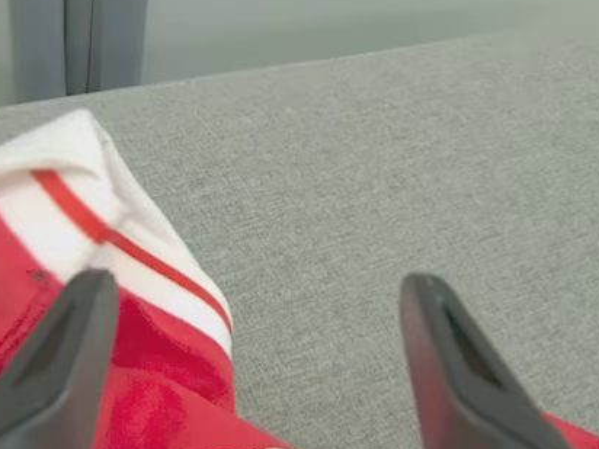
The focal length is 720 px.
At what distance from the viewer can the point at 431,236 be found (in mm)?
294

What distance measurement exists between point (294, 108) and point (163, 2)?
309 millimetres

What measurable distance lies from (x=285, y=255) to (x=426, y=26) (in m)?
0.549

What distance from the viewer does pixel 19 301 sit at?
13.5 centimetres

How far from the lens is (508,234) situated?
12.09 inches

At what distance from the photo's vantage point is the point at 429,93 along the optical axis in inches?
14.28

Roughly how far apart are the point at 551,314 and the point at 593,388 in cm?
3.2

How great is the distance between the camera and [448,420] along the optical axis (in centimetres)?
8.3

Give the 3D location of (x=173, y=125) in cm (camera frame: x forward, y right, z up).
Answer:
(30.0, -5.4, 4.2)

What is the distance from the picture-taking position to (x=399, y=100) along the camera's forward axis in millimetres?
353

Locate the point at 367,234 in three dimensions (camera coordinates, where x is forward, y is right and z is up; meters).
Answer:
(0.284, 0.026, -0.004)

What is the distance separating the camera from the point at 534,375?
264mm

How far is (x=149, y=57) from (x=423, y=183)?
386 mm

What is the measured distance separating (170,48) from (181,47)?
10 millimetres

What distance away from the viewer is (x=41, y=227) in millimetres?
145

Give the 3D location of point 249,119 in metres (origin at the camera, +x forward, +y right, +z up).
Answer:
(0.314, -0.023, 0.046)

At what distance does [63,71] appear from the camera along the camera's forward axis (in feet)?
1.913
